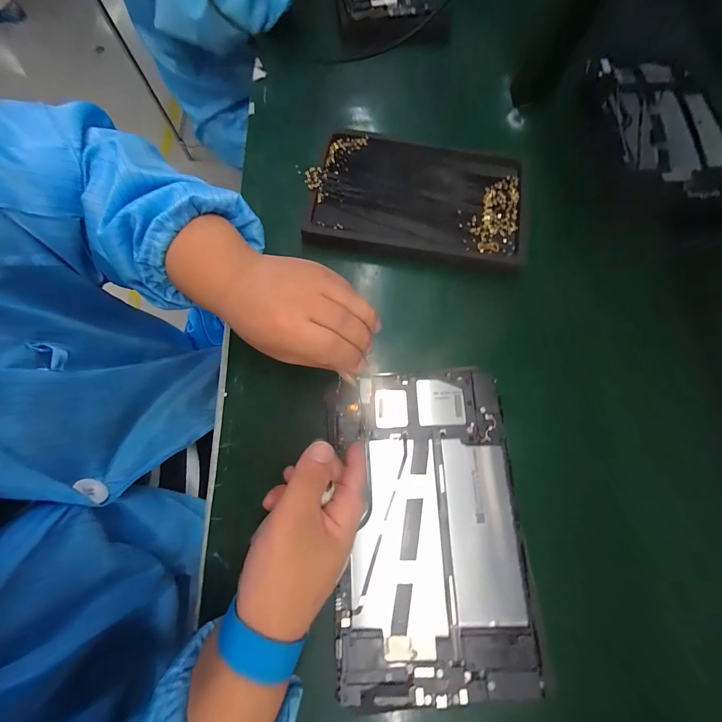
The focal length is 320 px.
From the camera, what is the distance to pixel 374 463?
273mm

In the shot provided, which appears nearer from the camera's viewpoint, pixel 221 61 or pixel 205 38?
pixel 205 38

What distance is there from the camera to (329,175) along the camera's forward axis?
14.34 inches

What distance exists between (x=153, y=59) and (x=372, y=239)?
26.33 inches

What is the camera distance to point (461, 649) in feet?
0.76

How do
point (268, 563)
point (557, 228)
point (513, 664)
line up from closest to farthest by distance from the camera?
1. point (268, 563)
2. point (513, 664)
3. point (557, 228)

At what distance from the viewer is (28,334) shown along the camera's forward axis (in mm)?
194

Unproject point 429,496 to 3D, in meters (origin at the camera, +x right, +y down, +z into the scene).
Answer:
(0.057, 0.113, 0.263)

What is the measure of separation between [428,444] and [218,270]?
21.6cm

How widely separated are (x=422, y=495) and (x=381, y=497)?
0.115 ft

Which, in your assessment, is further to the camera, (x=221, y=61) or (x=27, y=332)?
(x=221, y=61)

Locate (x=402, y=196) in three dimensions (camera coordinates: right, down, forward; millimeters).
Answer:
(48, -190, 364)

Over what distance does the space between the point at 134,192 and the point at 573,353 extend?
0.57 metres

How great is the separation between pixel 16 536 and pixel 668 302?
68.8 centimetres

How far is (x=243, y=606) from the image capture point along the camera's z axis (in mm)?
171

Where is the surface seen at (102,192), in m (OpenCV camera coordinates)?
(-0.160, -0.104, 0.195)

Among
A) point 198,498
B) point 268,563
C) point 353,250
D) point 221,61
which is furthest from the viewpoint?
point 221,61

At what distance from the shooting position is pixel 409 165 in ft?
1.22

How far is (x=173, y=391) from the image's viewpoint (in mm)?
308

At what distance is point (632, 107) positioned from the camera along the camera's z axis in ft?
1.32

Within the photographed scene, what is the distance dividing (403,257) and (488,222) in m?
0.10

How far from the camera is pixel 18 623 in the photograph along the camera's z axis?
0.500 ft

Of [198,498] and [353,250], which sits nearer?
[198,498]
